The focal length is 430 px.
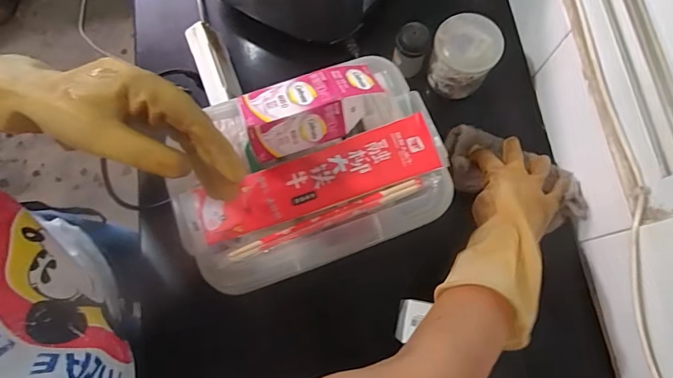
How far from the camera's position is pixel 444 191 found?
0.431 m

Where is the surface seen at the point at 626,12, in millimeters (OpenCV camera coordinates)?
(348, -212, 518)

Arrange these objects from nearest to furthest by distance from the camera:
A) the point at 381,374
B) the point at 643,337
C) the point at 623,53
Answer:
the point at 381,374 < the point at 643,337 < the point at 623,53

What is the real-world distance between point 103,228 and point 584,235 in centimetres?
79.9

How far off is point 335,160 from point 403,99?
0.354 feet

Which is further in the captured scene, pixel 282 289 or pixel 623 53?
pixel 282 289

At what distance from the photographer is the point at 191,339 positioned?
0.770 m

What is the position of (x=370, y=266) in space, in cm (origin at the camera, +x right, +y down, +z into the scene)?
(6.3, 14.5, 80.4)

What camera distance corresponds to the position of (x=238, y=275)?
41.3cm

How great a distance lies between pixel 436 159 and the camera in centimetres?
42.9

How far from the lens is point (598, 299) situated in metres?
0.571

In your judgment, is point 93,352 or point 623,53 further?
point 623,53

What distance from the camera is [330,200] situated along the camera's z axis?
1.366 ft

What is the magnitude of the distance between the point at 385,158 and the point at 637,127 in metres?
0.308

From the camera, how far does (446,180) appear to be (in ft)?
1.412

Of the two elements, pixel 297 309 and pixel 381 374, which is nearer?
pixel 381 374

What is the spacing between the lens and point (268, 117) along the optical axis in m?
0.400

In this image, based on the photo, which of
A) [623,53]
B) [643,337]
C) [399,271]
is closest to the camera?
[643,337]

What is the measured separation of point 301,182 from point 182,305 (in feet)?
1.665

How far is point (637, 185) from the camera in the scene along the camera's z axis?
1.576ft

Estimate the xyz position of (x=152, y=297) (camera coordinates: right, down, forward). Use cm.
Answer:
(-33.5, 19.9, 78.9)

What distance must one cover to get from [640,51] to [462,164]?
241 mm

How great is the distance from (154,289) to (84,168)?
3.412 feet
